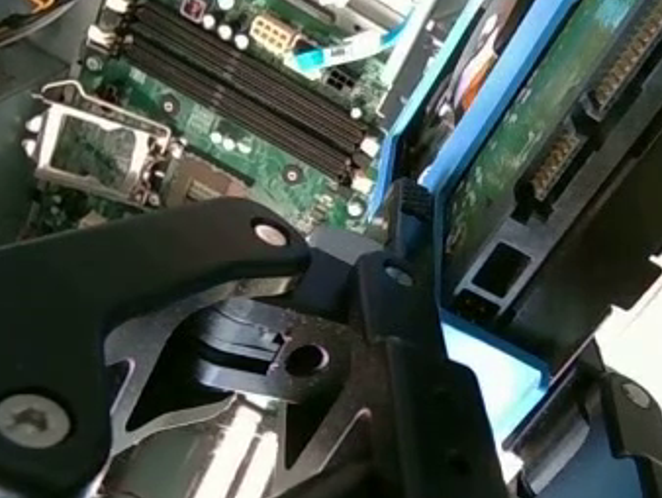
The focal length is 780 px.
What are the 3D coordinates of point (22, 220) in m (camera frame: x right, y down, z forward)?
(-0.185, -0.016, 0.495)

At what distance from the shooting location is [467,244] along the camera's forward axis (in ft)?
0.434

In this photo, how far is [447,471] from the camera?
78 mm

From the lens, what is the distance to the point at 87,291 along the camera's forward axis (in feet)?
0.293

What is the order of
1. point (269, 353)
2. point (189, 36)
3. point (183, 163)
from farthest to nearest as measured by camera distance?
point (183, 163) → point (189, 36) → point (269, 353)

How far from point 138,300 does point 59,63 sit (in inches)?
15.36

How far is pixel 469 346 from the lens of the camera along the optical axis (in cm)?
12.9

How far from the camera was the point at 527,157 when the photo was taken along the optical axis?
0.122 meters

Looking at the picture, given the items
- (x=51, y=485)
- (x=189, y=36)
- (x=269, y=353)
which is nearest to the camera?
(x=51, y=485)

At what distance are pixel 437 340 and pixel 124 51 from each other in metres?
0.359

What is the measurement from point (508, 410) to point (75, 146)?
0.370m

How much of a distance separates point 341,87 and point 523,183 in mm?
292

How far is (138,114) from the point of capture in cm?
44.2

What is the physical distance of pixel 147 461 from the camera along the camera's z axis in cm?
45.2

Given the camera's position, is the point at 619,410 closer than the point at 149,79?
Yes

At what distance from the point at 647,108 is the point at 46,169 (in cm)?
39.4

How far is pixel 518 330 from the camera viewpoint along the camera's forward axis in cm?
13.0

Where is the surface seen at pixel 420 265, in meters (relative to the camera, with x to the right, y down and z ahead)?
(0.015, 0.003, 0.126)

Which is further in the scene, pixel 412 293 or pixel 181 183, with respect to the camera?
pixel 181 183

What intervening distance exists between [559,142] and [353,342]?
4.3 cm

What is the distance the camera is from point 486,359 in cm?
13.0

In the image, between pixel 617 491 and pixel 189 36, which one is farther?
pixel 189 36

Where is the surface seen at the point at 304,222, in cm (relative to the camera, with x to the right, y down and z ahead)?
(-1.4, -1.4, 45.1)
